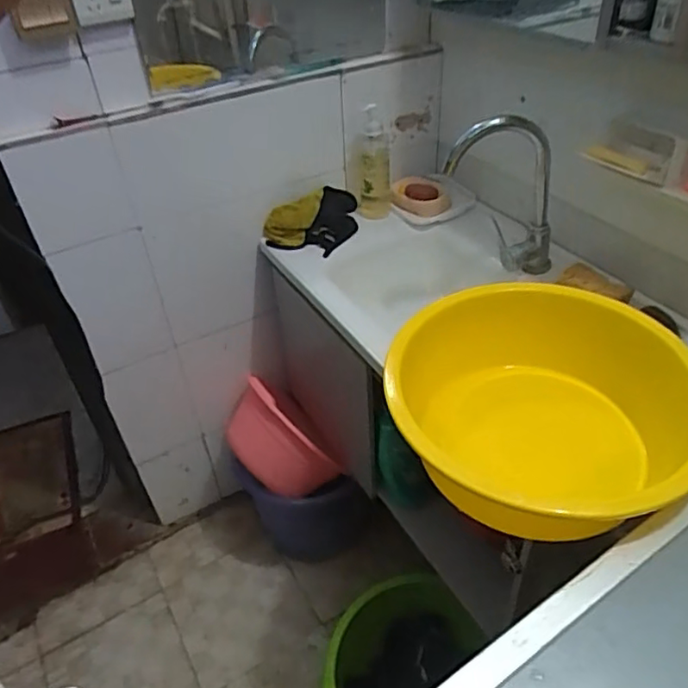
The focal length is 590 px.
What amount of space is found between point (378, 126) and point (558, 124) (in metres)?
0.315

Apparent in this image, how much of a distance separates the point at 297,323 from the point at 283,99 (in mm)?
450

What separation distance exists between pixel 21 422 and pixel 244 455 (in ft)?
3.225

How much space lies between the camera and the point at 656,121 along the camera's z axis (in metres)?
0.789

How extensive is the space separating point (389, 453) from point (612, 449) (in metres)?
0.433

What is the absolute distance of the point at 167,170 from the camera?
43.34 inches

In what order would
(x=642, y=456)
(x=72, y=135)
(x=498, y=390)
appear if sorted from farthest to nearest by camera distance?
(x=72, y=135) → (x=498, y=390) → (x=642, y=456)

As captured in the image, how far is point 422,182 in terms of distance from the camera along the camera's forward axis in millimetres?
1244

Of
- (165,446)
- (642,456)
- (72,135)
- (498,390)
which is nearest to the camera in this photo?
(642,456)

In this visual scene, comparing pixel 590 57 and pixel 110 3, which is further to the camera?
pixel 110 3

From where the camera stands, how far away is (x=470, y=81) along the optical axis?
1116mm

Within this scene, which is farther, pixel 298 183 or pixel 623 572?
pixel 298 183

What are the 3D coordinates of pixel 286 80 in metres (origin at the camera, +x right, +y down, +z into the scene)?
(-0.100, -0.461, 1.038)

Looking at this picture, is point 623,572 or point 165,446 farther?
point 165,446

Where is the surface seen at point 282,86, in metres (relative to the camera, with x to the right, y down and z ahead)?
(-0.108, -0.451, 1.040)

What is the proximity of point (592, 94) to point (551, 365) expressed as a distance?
39.5 cm

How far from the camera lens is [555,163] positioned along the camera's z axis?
3.249ft

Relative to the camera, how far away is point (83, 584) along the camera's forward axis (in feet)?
4.852

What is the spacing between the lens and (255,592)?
1433 mm

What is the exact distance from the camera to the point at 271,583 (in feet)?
4.753

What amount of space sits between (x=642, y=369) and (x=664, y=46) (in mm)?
396

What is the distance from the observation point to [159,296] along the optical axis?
4.041 ft

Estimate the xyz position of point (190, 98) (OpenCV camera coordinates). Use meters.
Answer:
(-0.265, -0.422, 1.020)
